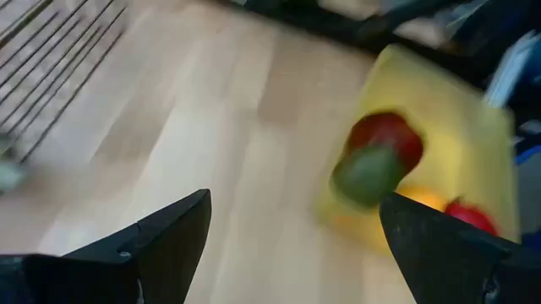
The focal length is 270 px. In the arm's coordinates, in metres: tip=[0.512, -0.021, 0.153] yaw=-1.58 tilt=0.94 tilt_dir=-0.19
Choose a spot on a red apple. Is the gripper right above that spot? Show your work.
Red apple: pixel (390, 138)
Going straight down, the gripper lands at: (243, 270)
Error right in the picture ≈ 0.119 m
Error up in the picture ≈ 0.105 m
Picture right, in the arm's axes = (cos(yaw), sin(yaw)) = (cos(-1.58), sin(-1.58)) = (-0.009, -1.000)
Picture up, in the arm's axes = (-sin(yaw), cos(yaw)) = (1.000, -0.009)
Move = error right · picture right + error up · picture up = 0.119 · (-0.009, -1.000) + 0.105 · (1.000, -0.009) = (0.104, -0.120) m
New position = tip + move = (0.512, -0.021) + (0.104, -0.120) = (0.616, -0.141) m
Length of the move = √(0.104² + (-0.120)²) = 0.159 m
Lined up (within 0.02 m)? 0.159 ≥ 0.02, so no
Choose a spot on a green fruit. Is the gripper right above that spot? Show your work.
Green fruit: pixel (368, 172)
Going straight down, the gripper lands at: (243, 270)
Error right in the picture ≈ 0.087 m
Error up in the picture ≈ 0.065 m
Picture right, in the arm's axes = (cos(yaw), sin(yaw)) = (cos(-1.58), sin(-1.58)) = (-0.009, -1.000)
Picture up, in the arm's axes = (-sin(yaw), cos(yaw)) = (1.000, -0.009)
Move = error right · picture right + error up · picture up = 0.087 · (-0.009, -1.000) + 0.065 · (1.000, -0.009) = (0.064, -0.088) m
New position = tip + move = (0.512, -0.021) + (0.064, -0.088) = (0.576, -0.109) m
Length of the move = √(0.064² + (-0.088)²) = 0.109 m
Lined up (within 0.02 m)? 0.109 ≥ 0.02, so no
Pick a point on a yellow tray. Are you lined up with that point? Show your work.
Yellow tray: pixel (457, 127)
Going straight down, the gripper lands at: (243, 270)
Error right in the picture ≈ 0.294 m
Error up in the picture ≈ 0.200 m
Picture right, in the arm's axes = (cos(yaw), sin(yaw)) = (cos(-1.58), sin(-1.58)) = (-0.009, -1.000)
Picture up, in the arm's axes = (-sin(yaw), cos(yaw)) = (1.000, -0.009)
Move = error right · picture right + error up · picture up = 0.294 · (-0.009, -1.000) + 0.200 · (1.000, -0.009) = (0.197, -0.296) m
New position = tip + move = (0.512, -0.021) + (0.197, -0.296) = (0.709, -0.317) m
Length of the move = √(0.197² + (-0.296)²) = 0.356 m
Lined up (within 0.02 m)? 0.356 ≥ 0.02, so no
